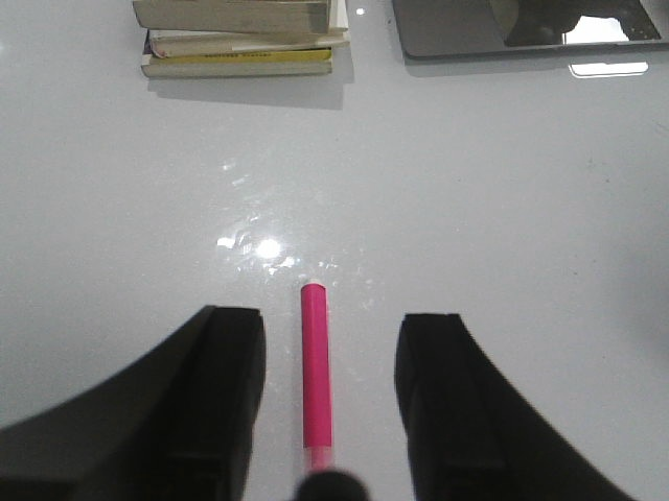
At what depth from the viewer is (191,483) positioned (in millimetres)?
77

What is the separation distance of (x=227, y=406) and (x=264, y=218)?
10.86 inches

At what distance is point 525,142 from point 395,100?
10.5 centimetres

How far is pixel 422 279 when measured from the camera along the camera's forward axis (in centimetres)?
33.3

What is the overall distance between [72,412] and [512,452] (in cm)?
6.2

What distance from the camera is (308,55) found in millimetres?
417

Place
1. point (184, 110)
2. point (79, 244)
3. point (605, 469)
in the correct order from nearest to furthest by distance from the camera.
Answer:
point (605, 469) < point (79, 244) < point (184, 110)

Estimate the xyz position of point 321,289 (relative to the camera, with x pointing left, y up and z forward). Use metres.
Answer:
(0.009, -0.039, 0.318)

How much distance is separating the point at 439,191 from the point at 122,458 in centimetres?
32.5

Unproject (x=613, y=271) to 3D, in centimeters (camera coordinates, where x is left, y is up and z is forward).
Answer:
(-18.1, -2.9, 33.7)

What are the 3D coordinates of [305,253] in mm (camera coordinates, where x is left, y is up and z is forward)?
(20, -17, 343)

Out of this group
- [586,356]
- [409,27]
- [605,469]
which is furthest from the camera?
[409,27]

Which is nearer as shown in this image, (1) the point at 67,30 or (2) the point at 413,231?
(2) the point at 413,231

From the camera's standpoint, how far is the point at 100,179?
0.373 metres

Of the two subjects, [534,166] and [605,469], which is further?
[534,166]

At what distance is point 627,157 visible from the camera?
38.5cm

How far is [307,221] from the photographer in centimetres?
35.5

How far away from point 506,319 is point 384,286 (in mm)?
78

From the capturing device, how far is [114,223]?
353mm

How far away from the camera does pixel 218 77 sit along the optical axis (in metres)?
0.426

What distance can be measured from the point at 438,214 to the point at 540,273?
77mm

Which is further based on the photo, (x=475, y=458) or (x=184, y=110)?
(x=184, y=110)

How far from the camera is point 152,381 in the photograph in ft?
0.268
